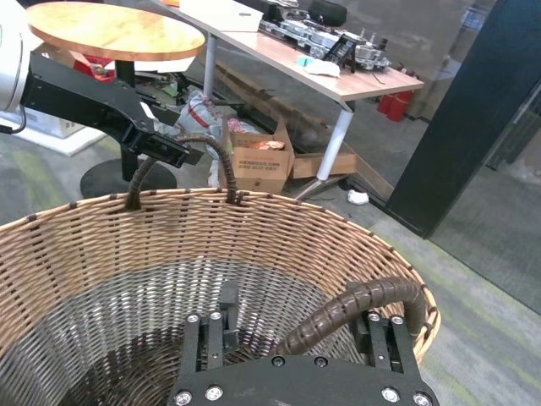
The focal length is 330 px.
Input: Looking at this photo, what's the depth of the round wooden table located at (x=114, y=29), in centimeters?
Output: Around 112.7cm.
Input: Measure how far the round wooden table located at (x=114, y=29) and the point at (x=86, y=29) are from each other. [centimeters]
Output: Estimated: 8.8cm.
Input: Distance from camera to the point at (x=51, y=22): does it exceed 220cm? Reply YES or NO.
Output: NO
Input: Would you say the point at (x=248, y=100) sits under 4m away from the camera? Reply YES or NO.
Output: YES
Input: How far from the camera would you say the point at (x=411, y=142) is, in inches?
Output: 69.2in.
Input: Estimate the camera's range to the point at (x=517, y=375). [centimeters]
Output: I'd say 127.1cm.
